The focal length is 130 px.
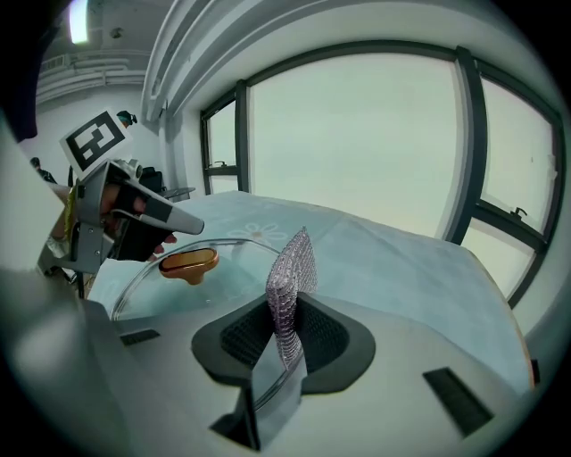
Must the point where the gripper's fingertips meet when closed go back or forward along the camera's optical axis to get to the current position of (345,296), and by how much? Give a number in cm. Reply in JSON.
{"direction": "forward", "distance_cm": 7.5}

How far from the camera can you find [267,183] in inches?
47.62

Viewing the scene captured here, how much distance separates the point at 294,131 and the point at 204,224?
908mm

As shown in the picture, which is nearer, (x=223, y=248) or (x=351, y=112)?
(x=223, y=248)

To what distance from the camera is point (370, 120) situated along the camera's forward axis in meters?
0.57

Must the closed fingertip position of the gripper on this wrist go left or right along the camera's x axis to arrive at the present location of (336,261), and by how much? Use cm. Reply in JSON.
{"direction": "right", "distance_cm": 11.1}

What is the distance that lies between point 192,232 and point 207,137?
2113 millimetres

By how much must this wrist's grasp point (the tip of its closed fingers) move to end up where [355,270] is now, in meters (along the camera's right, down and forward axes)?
(0.140, 0.030, 0.126)

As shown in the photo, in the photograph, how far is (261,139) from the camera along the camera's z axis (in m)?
1.08

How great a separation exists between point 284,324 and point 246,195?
0.80m

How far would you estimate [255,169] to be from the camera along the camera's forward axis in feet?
4.08

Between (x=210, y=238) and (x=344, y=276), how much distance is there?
0.32 m

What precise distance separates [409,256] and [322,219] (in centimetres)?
29.3

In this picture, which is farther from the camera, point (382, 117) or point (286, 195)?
point (286, 195)

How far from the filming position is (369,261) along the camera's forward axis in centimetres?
25.5

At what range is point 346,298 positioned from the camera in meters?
0.18

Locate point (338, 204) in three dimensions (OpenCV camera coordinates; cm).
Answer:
(36.2, -15.1, 87.7)

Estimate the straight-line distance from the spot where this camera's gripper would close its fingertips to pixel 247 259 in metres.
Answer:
0.17

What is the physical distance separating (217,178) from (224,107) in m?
0.91

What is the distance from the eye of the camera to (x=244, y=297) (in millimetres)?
176

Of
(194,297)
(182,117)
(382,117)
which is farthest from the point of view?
(182,117)

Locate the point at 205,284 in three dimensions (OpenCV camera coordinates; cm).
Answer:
(-13.1, 9.4, 19.3)

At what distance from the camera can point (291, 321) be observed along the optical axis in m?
0.09

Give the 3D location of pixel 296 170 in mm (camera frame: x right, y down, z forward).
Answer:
(85, -429, 984)

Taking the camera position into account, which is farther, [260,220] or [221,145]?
[221,145]

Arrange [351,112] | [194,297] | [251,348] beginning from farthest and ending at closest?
[351,112] → [194,297] → [251,348]

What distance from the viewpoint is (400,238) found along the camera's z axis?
1.137 ft
